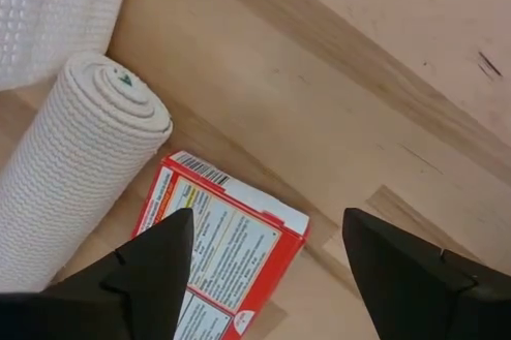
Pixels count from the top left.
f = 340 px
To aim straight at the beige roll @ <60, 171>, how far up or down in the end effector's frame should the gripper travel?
0.5 centimetres up
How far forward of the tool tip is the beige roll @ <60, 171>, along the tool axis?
3.9 centimetres
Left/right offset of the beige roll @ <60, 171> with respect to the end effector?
9.0 centimetres to the left
